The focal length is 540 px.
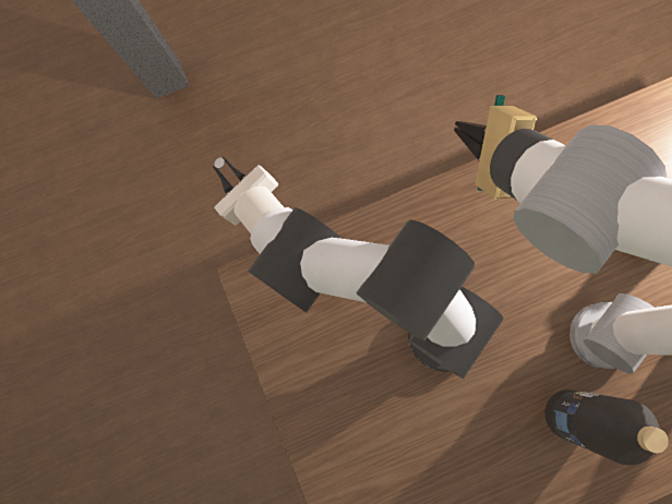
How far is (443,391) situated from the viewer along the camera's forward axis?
971 mm

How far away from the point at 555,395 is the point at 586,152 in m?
0.616

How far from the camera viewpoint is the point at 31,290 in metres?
1.972

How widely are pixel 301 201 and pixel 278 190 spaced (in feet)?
0.303

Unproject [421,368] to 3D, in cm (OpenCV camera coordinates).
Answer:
(15.7, 21.3, 98.2)

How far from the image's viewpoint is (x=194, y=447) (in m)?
1.820

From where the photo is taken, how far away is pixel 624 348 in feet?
2.706

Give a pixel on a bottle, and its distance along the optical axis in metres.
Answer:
(606, 426), 0.707 metres

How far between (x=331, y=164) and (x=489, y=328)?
1.274 meters

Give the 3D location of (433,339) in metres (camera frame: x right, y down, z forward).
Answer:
(0.140, 0.126, 0.770)

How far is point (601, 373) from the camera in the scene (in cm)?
95.4

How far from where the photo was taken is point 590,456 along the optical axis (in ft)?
3.044

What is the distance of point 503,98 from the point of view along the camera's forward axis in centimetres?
59.3

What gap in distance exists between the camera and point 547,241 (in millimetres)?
490
